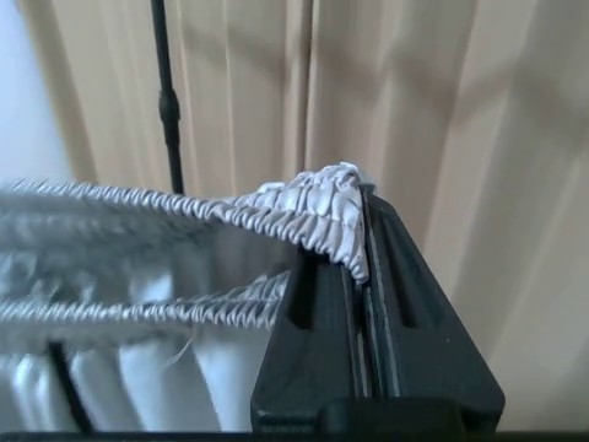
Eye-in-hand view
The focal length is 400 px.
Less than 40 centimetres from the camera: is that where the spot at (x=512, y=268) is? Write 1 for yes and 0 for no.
0
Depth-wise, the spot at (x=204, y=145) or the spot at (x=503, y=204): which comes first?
the spot at (x=503, y=204)
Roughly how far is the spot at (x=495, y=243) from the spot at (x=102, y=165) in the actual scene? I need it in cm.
113.0 centimetres
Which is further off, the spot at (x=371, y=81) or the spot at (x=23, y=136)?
the spot at (x=23, y=136)
